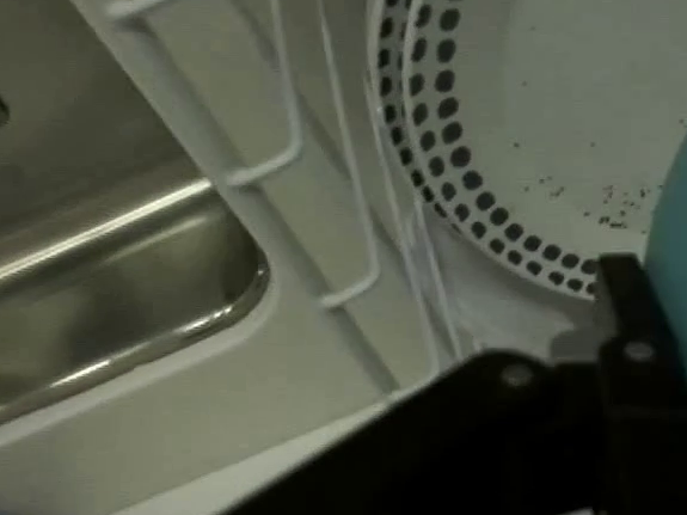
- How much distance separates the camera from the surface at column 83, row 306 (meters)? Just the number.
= 0.588
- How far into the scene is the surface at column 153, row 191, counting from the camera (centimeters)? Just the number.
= 59.1
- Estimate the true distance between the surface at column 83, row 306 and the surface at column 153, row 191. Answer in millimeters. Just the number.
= 84
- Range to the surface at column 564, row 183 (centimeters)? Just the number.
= 35.2
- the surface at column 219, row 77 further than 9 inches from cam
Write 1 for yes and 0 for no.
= 1
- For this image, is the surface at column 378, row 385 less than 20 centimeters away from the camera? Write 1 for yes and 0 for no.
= 0
